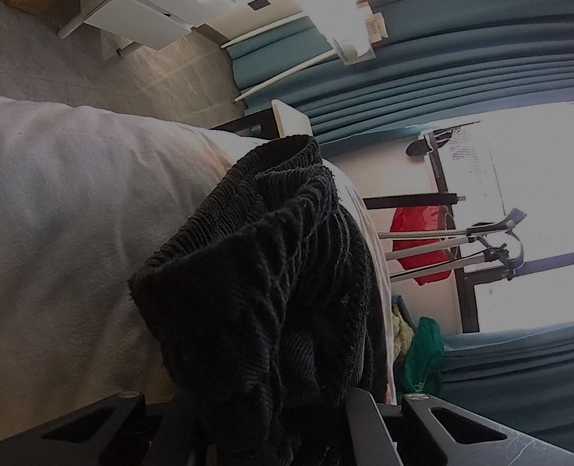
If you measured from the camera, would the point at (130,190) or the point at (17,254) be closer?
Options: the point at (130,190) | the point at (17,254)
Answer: the point at (17,254)
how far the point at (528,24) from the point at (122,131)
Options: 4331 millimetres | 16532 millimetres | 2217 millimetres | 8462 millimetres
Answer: 2217 millimetres
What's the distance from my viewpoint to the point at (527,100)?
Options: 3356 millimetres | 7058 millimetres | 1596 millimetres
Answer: 1596 millimetres
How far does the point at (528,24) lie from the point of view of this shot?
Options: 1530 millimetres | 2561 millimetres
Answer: 1530 millimetres
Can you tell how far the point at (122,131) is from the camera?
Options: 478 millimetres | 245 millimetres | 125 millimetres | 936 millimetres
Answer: 245 millimetres
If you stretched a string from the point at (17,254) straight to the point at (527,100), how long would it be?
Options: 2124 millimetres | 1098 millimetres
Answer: 2124 millimetres
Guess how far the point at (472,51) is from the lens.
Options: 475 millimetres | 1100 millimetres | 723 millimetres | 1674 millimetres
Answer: 1674 millimetres
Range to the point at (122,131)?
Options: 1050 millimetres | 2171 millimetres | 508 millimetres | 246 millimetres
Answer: 246 millimetres
